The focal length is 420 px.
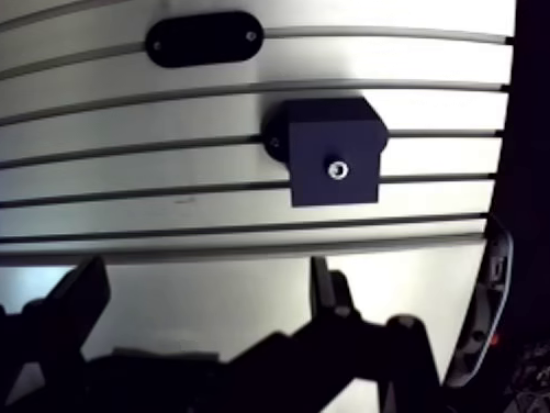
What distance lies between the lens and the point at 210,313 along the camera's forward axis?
0.498 metres

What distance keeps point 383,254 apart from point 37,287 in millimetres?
430

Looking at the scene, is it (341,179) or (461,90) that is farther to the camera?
(461,90)

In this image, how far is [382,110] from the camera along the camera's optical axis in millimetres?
386

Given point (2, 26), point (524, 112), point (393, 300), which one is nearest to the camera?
point (2, 26)

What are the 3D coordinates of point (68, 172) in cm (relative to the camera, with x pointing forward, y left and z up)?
(41.2, 22.1, 3.7)

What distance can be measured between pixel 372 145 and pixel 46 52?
0.317 meters

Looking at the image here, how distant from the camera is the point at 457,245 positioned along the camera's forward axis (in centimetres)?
45.3

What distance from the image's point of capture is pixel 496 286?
465 millimetres

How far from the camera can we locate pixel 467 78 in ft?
1.204

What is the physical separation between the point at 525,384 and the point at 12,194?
2.456 meters

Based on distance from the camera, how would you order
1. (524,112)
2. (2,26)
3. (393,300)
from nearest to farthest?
(2,26), (393,300), (524,112)

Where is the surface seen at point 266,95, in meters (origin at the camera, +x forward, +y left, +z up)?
(0.378, 0.008, 0.102)

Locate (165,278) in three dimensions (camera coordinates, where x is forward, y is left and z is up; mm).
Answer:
(468, 126, -82)

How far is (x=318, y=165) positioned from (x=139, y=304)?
0.296 m

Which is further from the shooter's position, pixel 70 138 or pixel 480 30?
pixel 70 138

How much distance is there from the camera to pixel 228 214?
0.440 m

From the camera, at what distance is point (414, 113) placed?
0.387 m

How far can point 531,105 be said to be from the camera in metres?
1.346

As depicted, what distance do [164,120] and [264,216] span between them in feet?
0.471

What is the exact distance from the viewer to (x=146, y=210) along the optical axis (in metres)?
0.436

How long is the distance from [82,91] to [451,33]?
0.358 m

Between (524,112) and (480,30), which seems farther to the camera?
(524,112)
